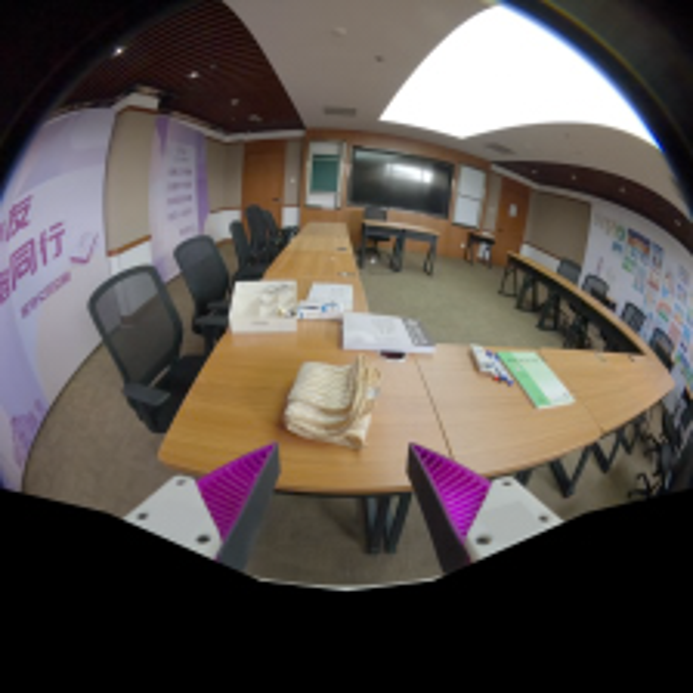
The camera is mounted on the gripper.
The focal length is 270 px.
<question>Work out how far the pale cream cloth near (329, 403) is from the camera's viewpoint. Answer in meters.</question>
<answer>0.52 meters.</answer>
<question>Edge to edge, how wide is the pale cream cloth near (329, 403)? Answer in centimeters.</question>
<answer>16 centimeters.</answer>
